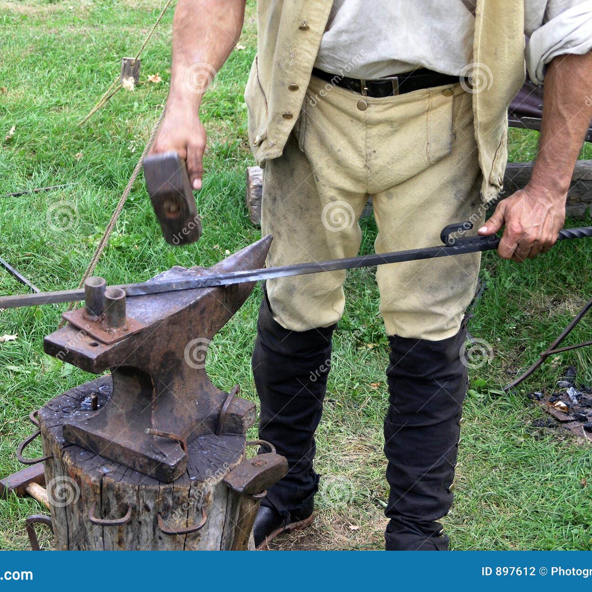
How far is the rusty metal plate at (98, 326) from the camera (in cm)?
186.6
